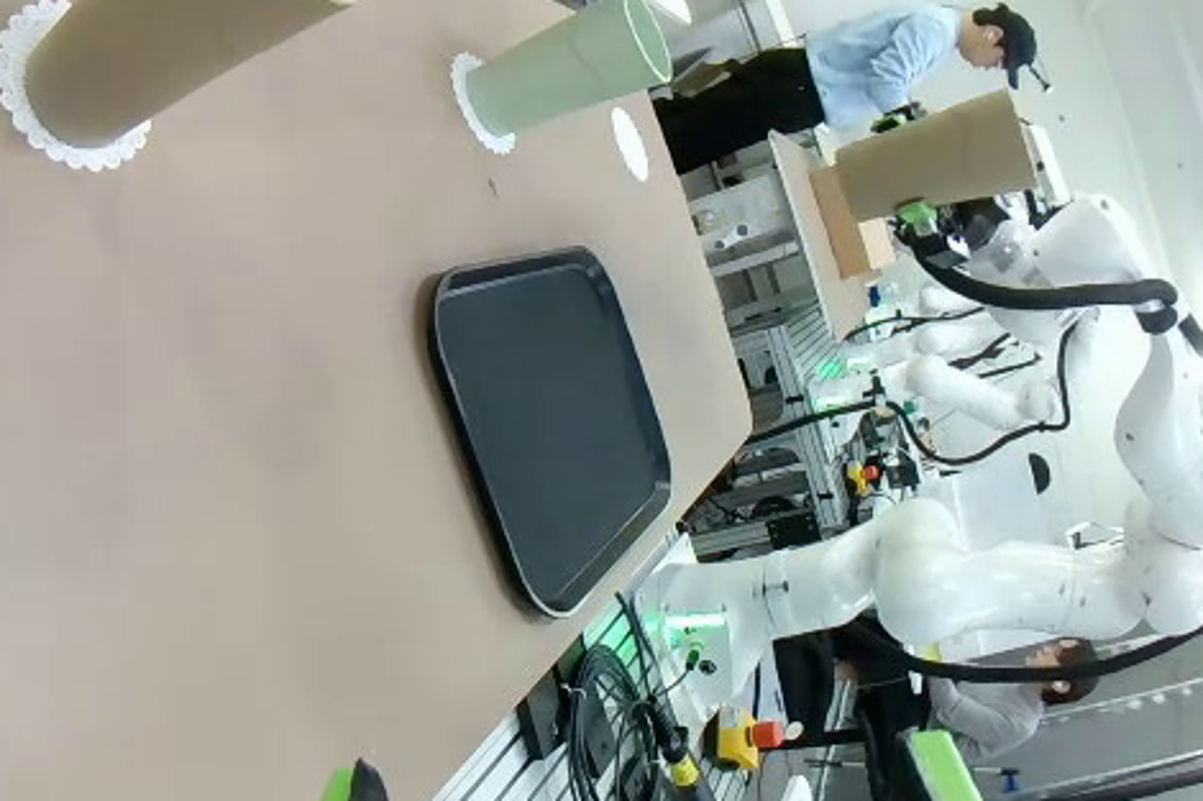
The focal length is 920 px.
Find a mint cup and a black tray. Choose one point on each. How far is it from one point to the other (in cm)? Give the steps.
Mint cup: at (602, 52), depth ≈ 66.7 cm
Black tray: at (528, 333), depth ≈ 73.3 cm
Offset across the image ≈ 22.5 cm
Depth offset = 73.3 − 66.7 = 6.6 cm
Distance = √(offset across the image² + depth offset²) = √(22.5² + 6.6²) = 23.4 cm
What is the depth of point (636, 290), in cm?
98.1
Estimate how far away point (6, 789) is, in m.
0.28
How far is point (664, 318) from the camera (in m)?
1.05
